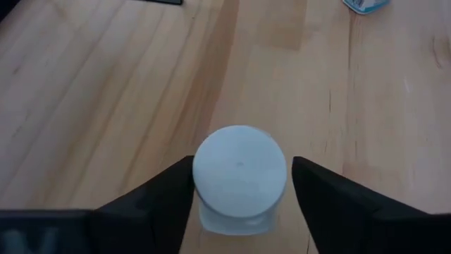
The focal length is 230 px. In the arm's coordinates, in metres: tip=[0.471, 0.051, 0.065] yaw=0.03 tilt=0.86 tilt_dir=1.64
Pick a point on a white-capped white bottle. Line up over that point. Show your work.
White-capped white bottle: at (239, 173)
Going straight down, the gripper lands at: (248, 169)
Gap right in the image ≈ -0.004 m
Gap up in the image ≈ -0.008 m
Image right, in the arm's axes = (cos(yaw), sin(yaw)) = (cos(0.03), sin(0.03)) = (1.000, 0.030)
Image up, in the arm's axes = (-sin(yaw), cos(yaw)) = (-0.030, 1.000)
Move = gap right * image right + gap up * image up = -0.004 * (1.000, 0.030) + (-0.008) * (-0.030, 1.000) = (-0.004, -0.008) m
Goal = tip + move = (0.471, 0.051) + (-0.004, -0.008) = (0.467, 0.043) m
Length of the move = sqrt((-0.004)^2 + (-0.008)^2) = 0.009 m
Lined up before moving (within 0.02 m)? 0.009 < 0.02, so yes
